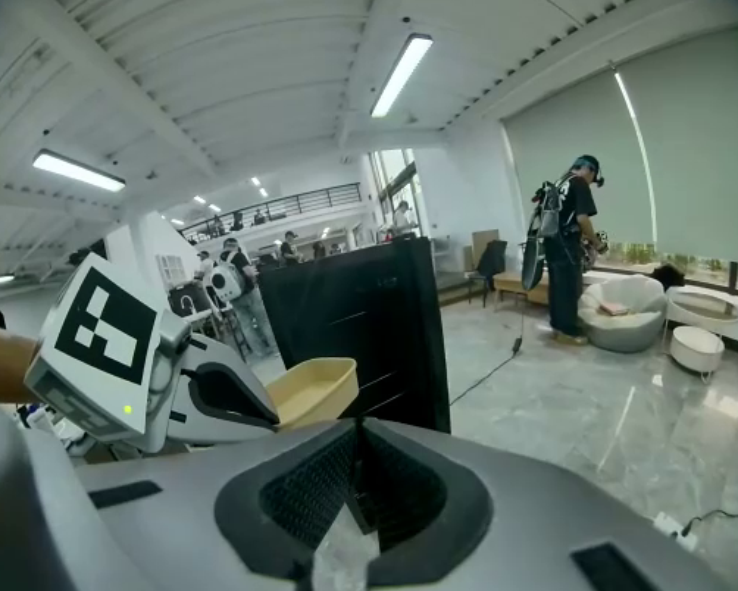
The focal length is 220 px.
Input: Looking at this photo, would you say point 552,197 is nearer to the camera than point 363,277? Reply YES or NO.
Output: NO.
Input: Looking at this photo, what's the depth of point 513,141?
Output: It's roughly 2.47 meters from the lens.
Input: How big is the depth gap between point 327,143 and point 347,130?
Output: By about 0.43 meters.
